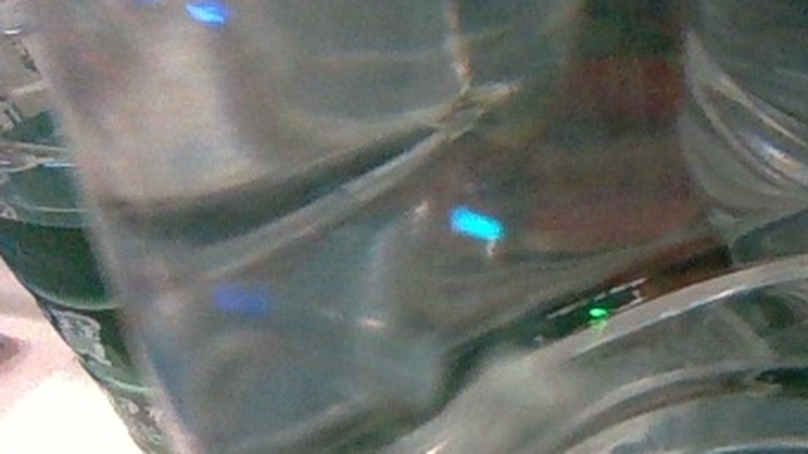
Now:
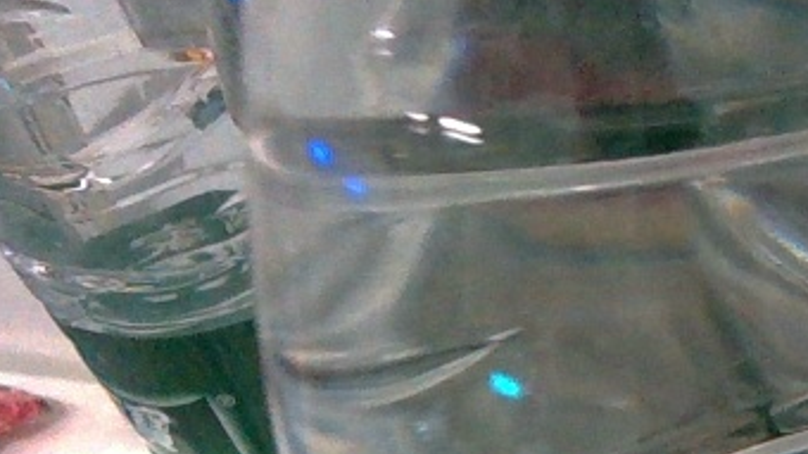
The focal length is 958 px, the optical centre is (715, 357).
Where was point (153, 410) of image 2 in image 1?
[80, 314]
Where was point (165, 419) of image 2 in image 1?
[95, 326]
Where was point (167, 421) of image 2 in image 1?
[97, 328]
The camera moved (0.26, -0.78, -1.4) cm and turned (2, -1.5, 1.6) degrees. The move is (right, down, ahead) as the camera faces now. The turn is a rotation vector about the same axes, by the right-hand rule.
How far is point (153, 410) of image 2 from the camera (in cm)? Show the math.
Match in image 1: (80, 314)
Lens distortion: small
Corrected for the turn = (80, 314) rotated by (-2, 1.5, -1.6) degrees = (115, 365)
Parallax in y = 365 - 410 = -45 px
Pixels from centre = 365 - 357 = 8 px
Depth = (focal length × move down - pixels from centre × move ahead) / parallax = (958 × (-0.78) - 8 × (-1.4)) / (-45) = (-747.24 - (-11.2)) / (-45) = -736.04 / (-45) = 16.4 cm
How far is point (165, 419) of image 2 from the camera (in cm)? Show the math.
Match in image 1: (95, 326)
Lens distortion: small
Corrected for the turn = (95, 326) rotated by (-2, 1.5, -1.6) degrees = (130, 376)
Parallax in y = 376 - 419 = -43 px
Pixels from centre = 376 - 357 = 19 px
Depth = (focal length × move down - pixels from centre × move ahead) / parallax = (958 × (-0.78) - 19 × (-1.4)) / (-43) = (-747.24 - (-26.6)) / (-43) = -720.64 / (-43) = 16.8 cm
